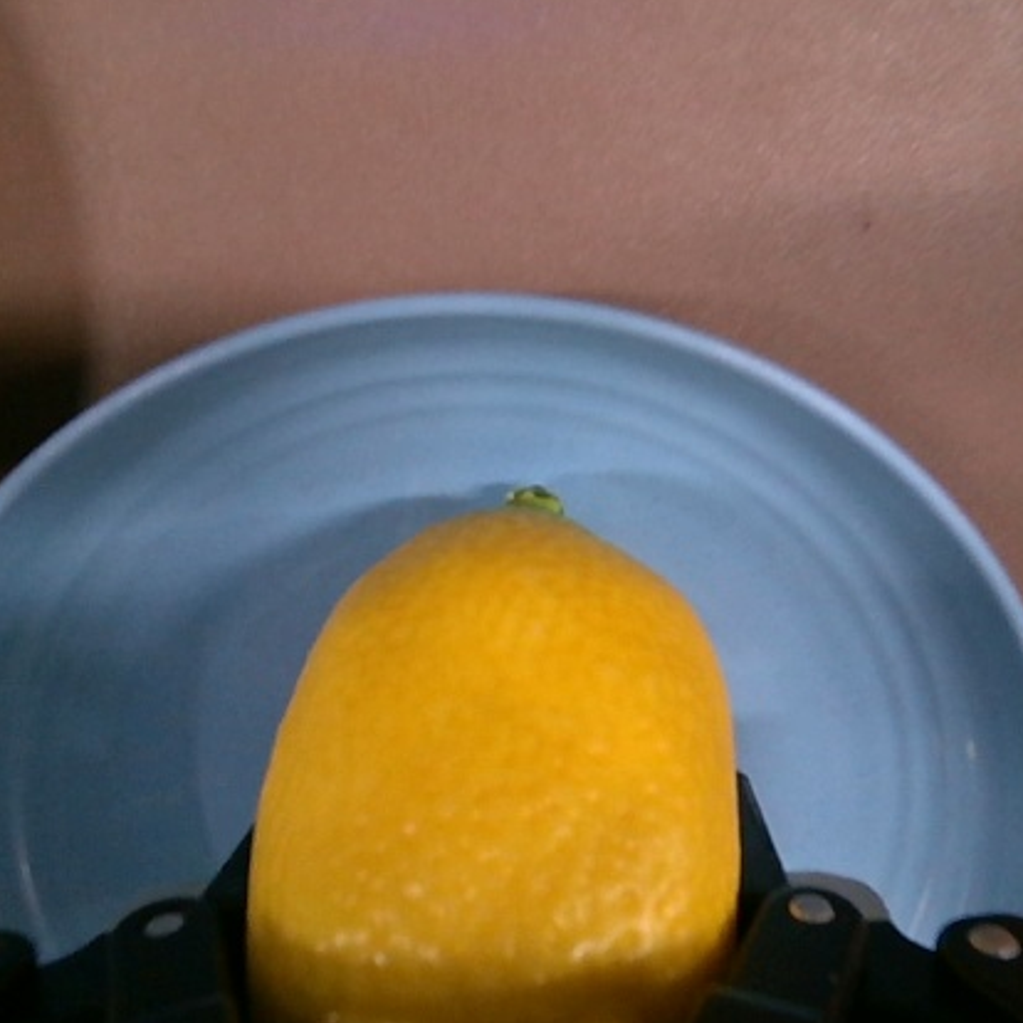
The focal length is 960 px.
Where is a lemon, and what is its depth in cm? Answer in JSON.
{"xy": [492, 863], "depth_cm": 9.6}
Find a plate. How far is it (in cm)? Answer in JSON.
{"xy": [97, 656], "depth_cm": 16.1}
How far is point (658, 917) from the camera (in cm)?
9.7
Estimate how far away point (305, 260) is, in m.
0.16
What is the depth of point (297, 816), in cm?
10.5
